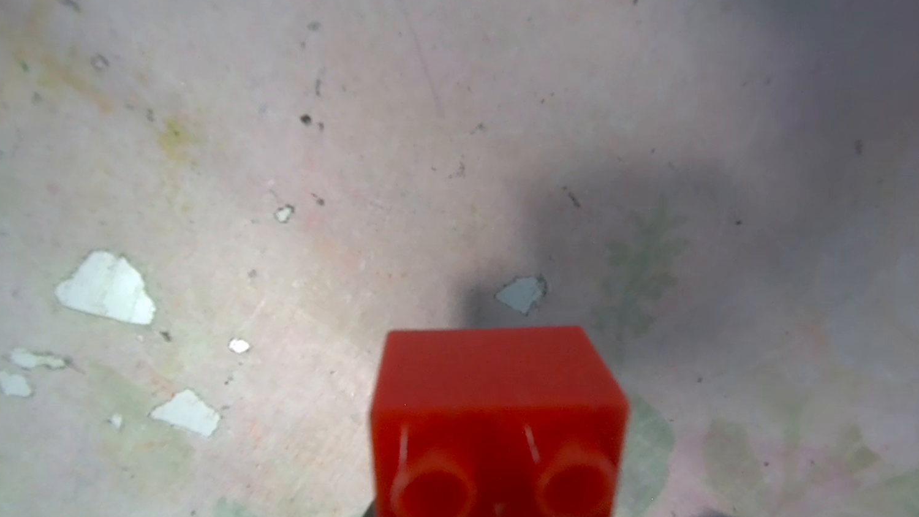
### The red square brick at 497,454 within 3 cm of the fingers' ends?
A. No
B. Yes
A.

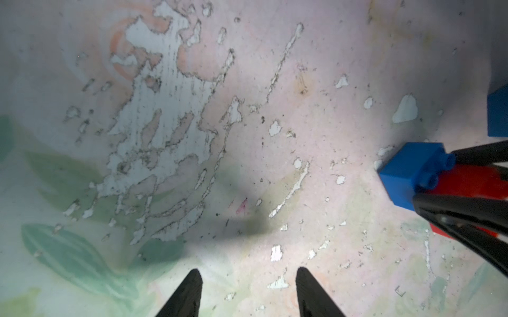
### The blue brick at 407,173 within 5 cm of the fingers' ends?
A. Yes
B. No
B.

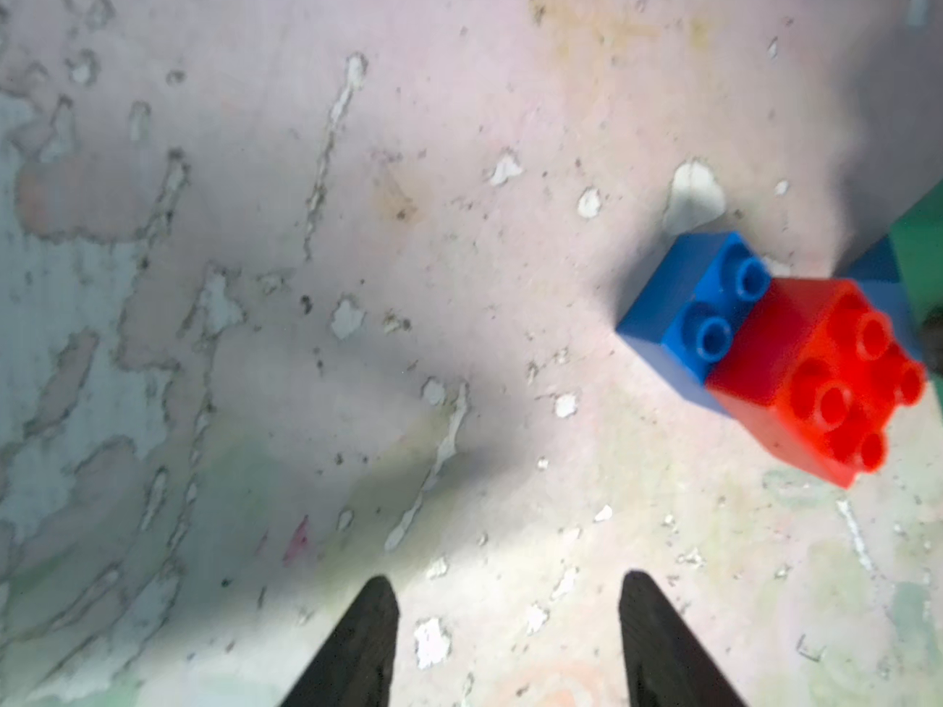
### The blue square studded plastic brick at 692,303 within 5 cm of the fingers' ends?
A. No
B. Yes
A.

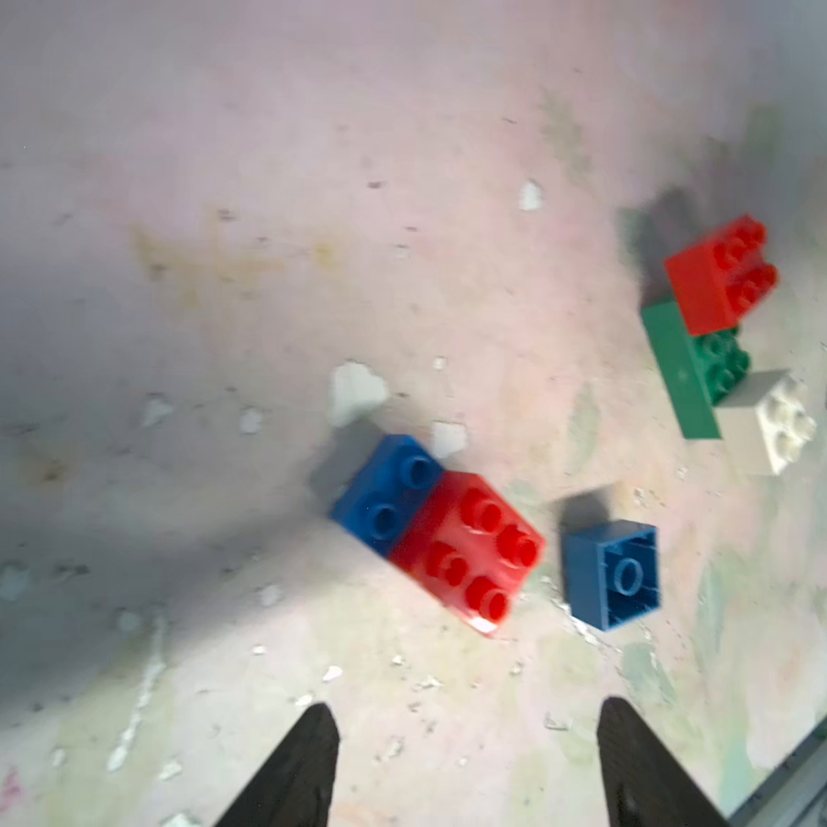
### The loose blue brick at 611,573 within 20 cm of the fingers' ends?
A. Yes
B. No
A.

